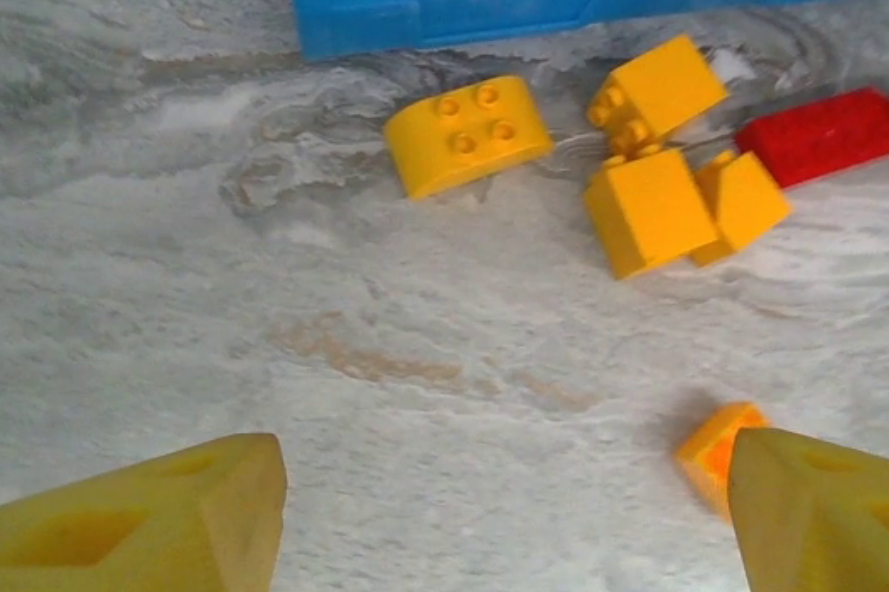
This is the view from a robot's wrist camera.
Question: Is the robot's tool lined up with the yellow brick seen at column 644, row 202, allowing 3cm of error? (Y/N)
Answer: N.

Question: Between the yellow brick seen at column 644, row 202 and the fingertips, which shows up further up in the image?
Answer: The yellow brick seen at column 644, row 202.

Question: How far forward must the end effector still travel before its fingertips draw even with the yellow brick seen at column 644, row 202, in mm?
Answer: 156mm.

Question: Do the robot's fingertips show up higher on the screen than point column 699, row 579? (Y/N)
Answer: Y.

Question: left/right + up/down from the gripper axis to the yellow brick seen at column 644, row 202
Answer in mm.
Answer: Right: 52mm; down: 30mm.

